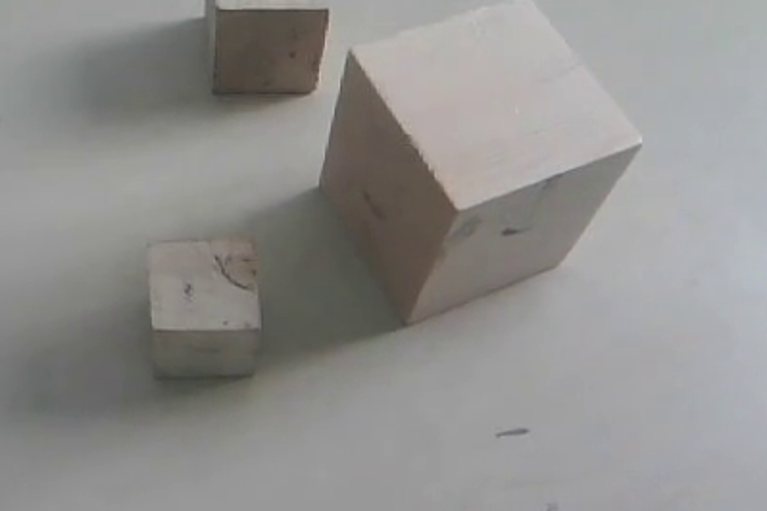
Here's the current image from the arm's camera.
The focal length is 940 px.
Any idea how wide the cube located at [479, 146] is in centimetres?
That'd be about 11.0 centimetres.
